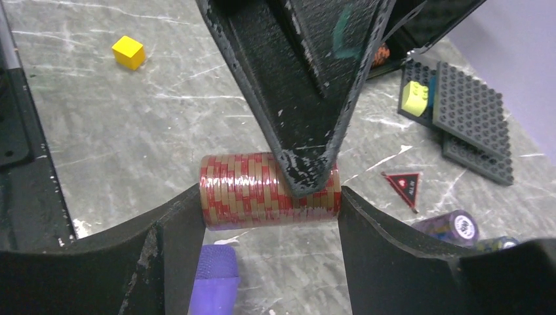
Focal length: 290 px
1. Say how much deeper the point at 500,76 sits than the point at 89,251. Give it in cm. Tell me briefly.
48.2 cm farther.
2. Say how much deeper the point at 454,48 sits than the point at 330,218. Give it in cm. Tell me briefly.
44.4 cm farther.
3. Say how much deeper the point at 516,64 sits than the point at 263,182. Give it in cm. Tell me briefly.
38.7 cm farther.
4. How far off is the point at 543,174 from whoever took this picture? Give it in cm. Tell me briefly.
Estimated at 49.7 cm.
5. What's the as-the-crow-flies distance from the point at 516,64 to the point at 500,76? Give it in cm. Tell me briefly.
Best guess: 3.0 cm.
